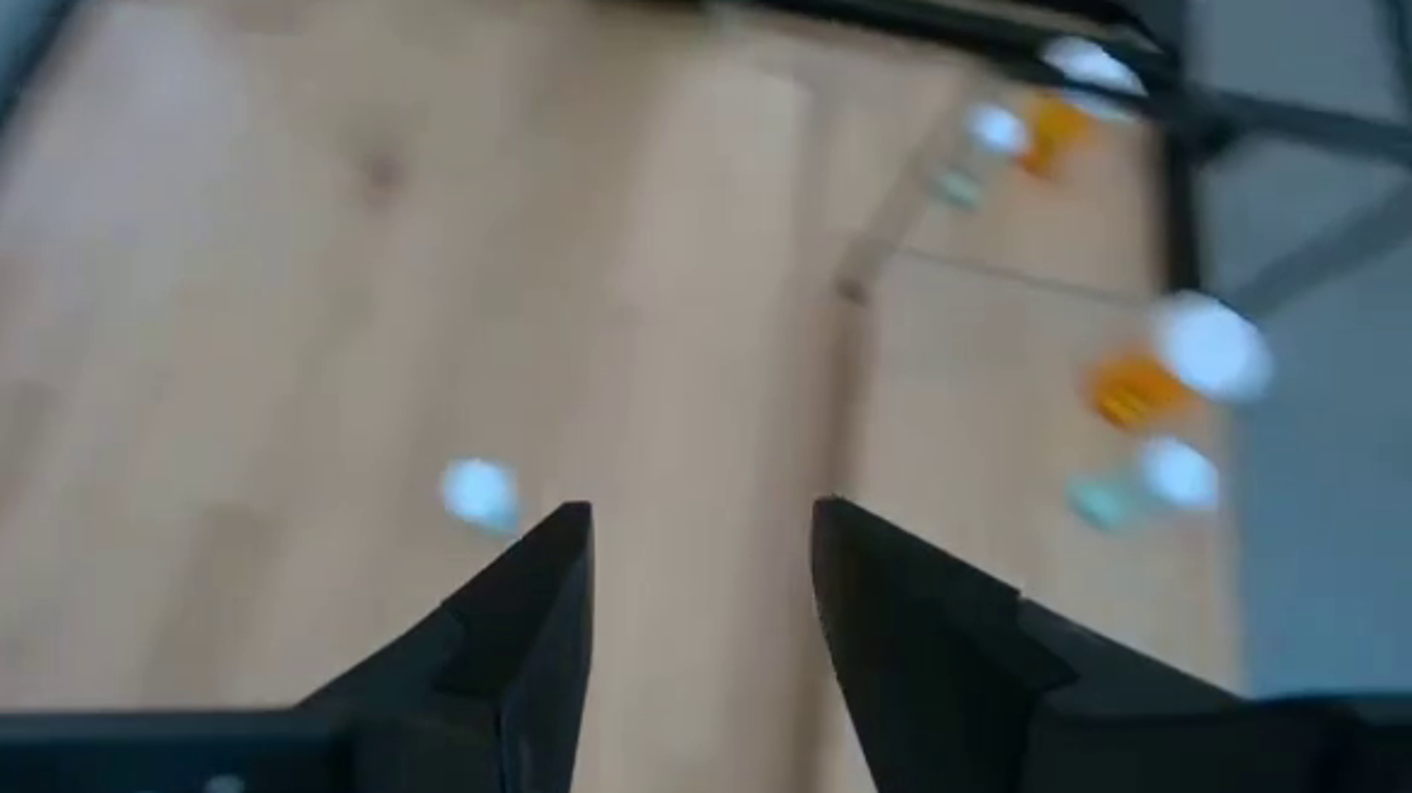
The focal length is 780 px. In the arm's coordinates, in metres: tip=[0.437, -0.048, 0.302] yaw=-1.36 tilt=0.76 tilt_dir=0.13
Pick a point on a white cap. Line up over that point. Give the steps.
White cap: at (1210, 344)
Where the gripper would land: (610, 678)
Offset right in the image ≈ 0.271 m
Offset up in the image ≈ 0.138 m
Image right, in the arm's axes = (cos(yaw), sin(yaw)) = (cos(-1.36), sin(-1.36)) = (0.209, -0.978)
Image up, in the arm's axes = (-sin(yaw), cos(yaw)) = (0.978, 0.209)
Move = offset right × image right + offset up × image up = 0.271 × (0.209, -0.978) + 0.138 × (0.978, 0.209) = (0.192, -0.236) m
Target = tip + move = (0.437, -0.048) + (0.192, -0.236) = (0.629, -0.284) m
Distance to move = √(0.192² + (-0.236)²) = 0.304 m
Lined up already (within 0.02 m)? 0.304 ≥ 0.02, so no
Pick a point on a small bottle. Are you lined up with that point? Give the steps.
Small bottle: at (994, 131)
Where the gripper would land: (610, 678)
Offset right in the image ≈ 0.217 m
Offset up in the image ≈ 0.296 m
Image right, in the arm's axes = (cos(yaw), sin(yaw)) = (cos(-1.36), sin(-1.36)) = (0.209, -0.978)
Image up, in the arm's axes = (-sin(yaw), cos(yaw)) = (0.978, 0.209)
Move = offset right × image right + offset up × image up = 0.217 × (0.209, -0.978) + 0.296 × (0.978, 0.209) = (0.335, -0.150) m
Target = tip + move = (0.437, -0.048) + (0.335, -0.150) = (0.772, -0.198) m
Distance to move = √(0.335² + (-0.150)²) = 0.367 m
Lined up (within 0.02 m)? 0.367 ≥ 0.02, so no
